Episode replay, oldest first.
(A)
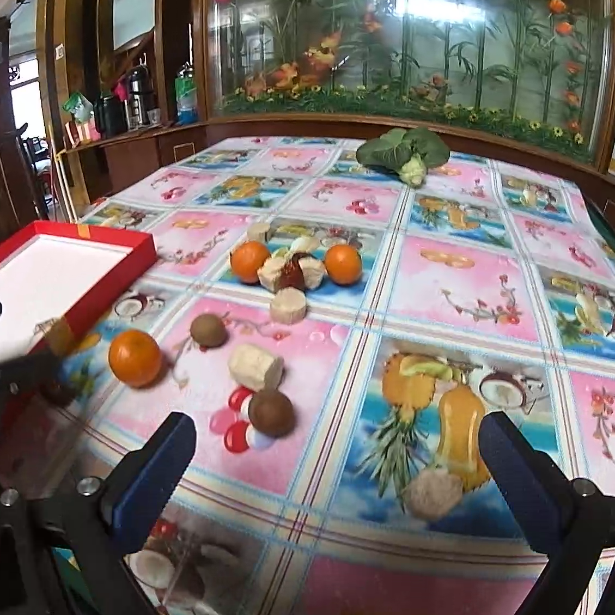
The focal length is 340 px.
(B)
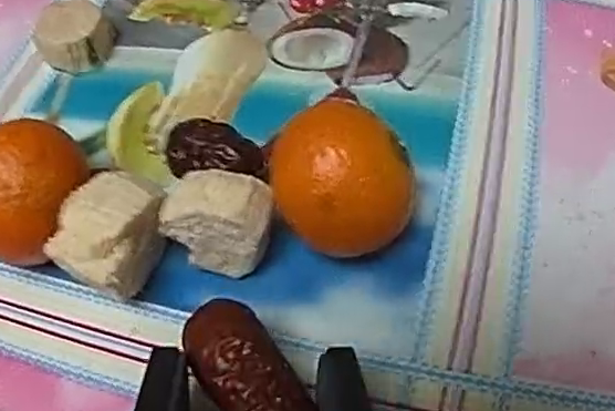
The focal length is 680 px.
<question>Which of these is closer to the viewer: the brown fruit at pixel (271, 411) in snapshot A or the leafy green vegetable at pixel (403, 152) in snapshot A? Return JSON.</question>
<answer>{"estimate": "brown fruit"}</answer>
